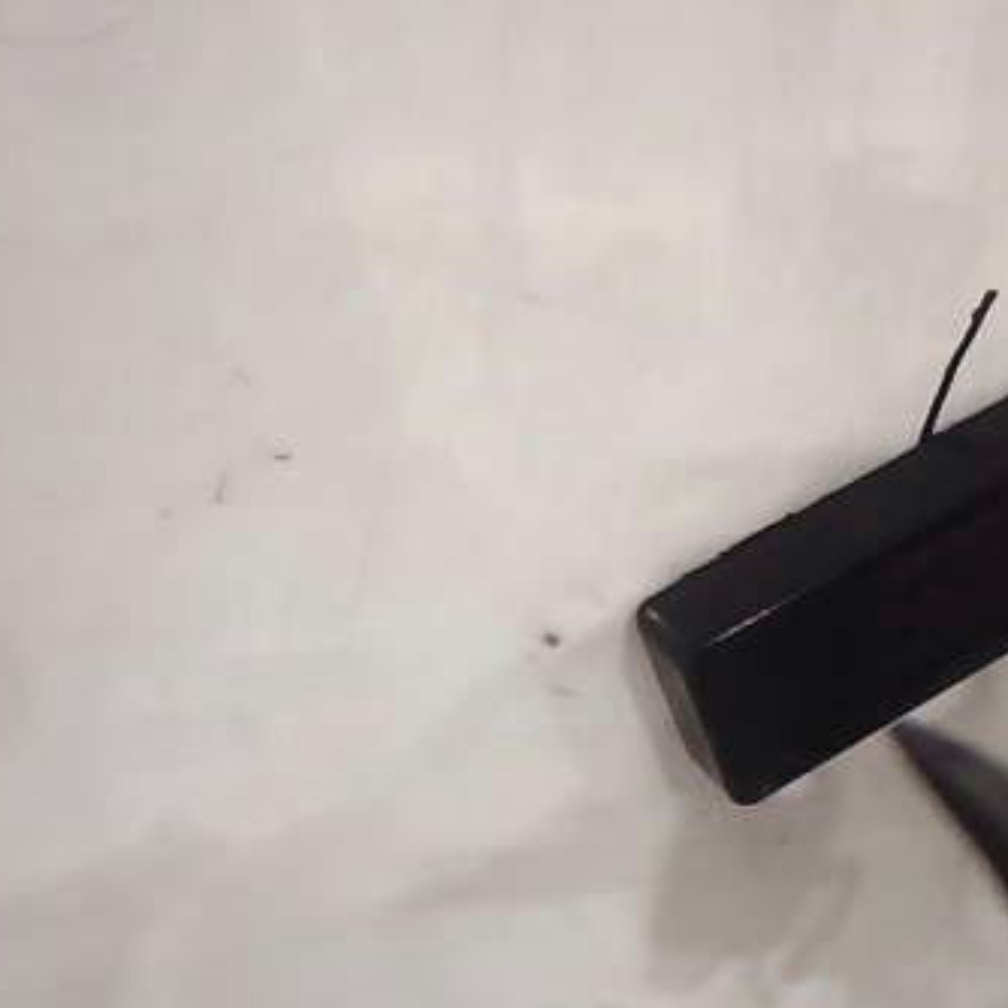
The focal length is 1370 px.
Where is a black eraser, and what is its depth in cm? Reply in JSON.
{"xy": [909, 583], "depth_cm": 30.9}
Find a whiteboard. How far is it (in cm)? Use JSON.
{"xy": [218, 448], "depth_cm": 25.7}
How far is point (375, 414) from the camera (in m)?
0.268
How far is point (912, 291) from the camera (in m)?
0.311
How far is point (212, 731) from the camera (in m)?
0.280
